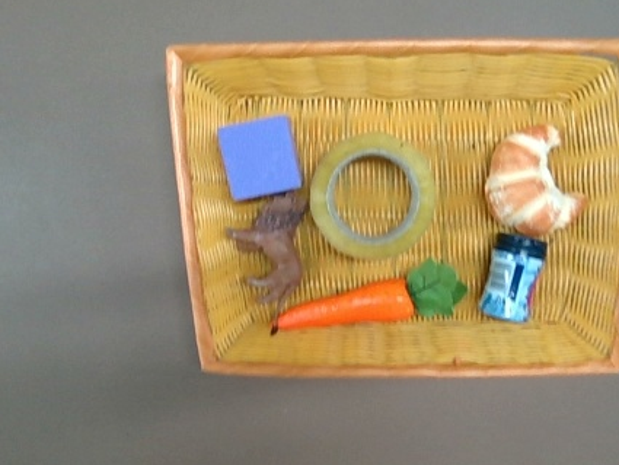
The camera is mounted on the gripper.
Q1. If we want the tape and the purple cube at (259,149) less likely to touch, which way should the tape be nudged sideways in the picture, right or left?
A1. right

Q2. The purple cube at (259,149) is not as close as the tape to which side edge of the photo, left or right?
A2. right

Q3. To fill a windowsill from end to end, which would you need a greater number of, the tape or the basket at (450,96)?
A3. the tape

